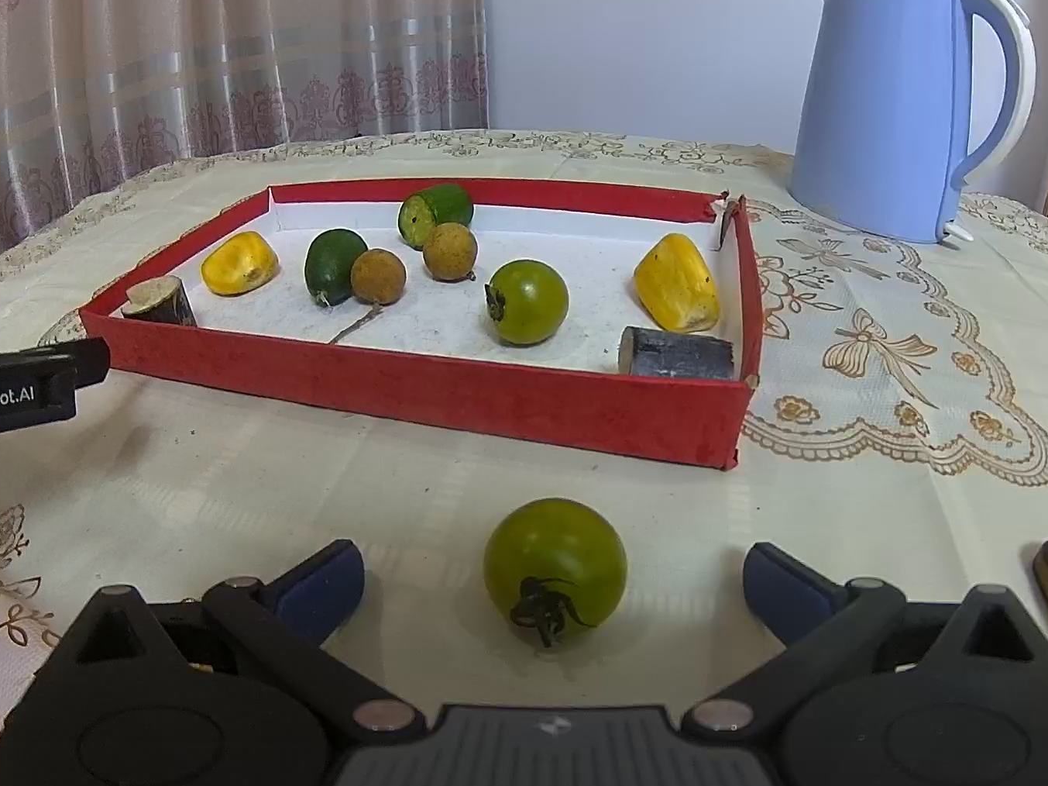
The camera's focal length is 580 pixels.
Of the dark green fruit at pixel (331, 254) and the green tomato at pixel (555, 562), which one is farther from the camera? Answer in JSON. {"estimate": "dark green fruit"}
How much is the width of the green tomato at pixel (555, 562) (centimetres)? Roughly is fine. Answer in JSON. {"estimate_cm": 3}
